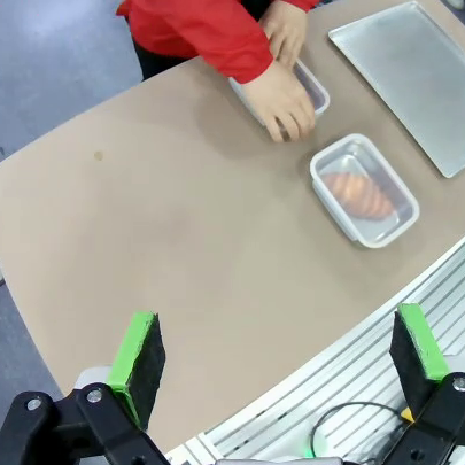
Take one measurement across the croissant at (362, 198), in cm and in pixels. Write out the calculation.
Actual size: about 10.9 cm
Opposite edges: (341, 173), (379, 219)
Size in the image = sqrt((379 - 341)^2 + (219 - 173)^2) = 60 px
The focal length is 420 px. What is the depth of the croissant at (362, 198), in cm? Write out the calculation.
Depth = focal length * actual size / size in the image = 420 * 10.9 / 60 = 76.3 cm
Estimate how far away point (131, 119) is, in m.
0.73
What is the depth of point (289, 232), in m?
0.71
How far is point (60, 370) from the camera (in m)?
0.58
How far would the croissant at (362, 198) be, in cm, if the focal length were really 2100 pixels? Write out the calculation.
Depth = focal length * actual size / size in the image = 2100 * 10.9 / 60 = 381.5 cm
